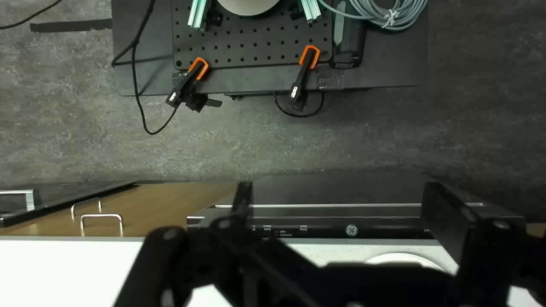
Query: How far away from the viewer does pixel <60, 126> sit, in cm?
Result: 168.5 centimeters
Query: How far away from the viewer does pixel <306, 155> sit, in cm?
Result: 141.4 centimeters
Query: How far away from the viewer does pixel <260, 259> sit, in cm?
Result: 8.9 centimeters
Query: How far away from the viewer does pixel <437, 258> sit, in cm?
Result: 48.3 centimeters
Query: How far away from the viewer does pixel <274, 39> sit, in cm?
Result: 55.7 centimeters
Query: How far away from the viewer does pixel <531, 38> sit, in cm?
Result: 120.5 centimeters
